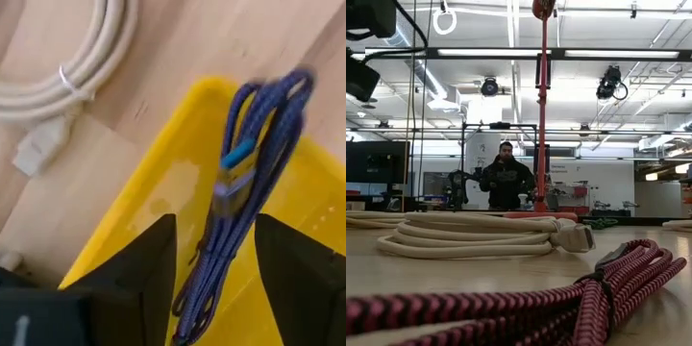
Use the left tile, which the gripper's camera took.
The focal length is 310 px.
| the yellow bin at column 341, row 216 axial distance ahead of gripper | 53 mm |
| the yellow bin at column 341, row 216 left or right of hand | right |
